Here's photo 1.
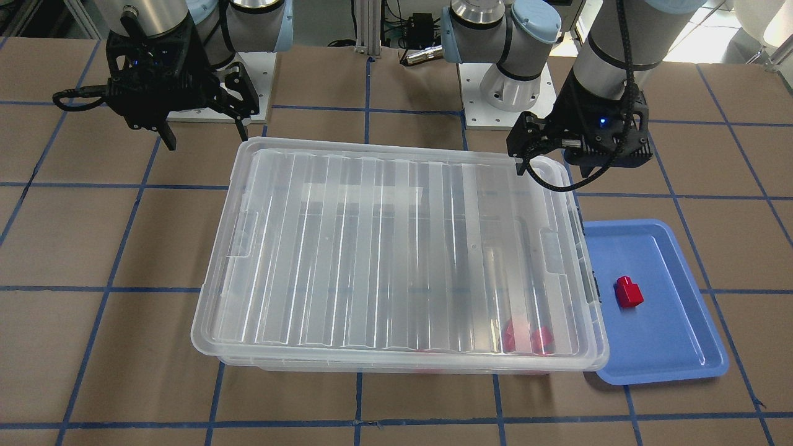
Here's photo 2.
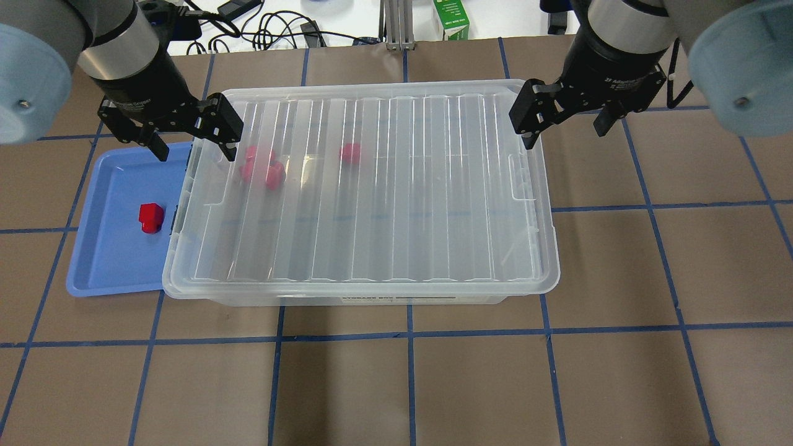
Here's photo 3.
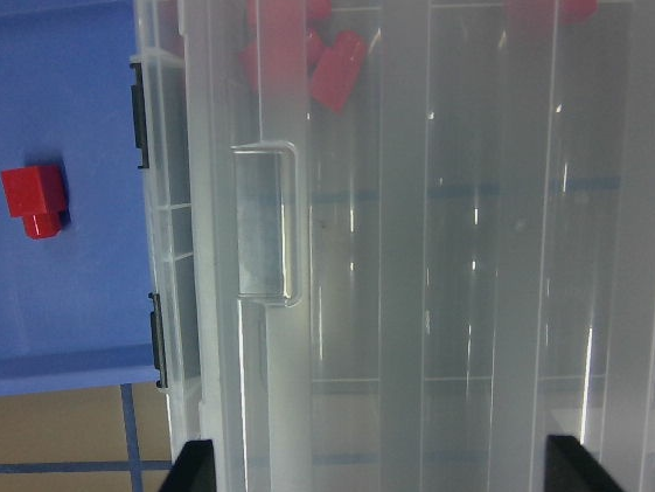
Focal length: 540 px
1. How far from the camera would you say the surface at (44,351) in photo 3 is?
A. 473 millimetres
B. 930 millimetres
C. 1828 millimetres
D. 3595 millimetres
A
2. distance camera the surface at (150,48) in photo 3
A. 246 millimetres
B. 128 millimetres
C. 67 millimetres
A
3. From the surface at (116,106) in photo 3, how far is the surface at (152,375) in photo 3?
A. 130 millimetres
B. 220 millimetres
B
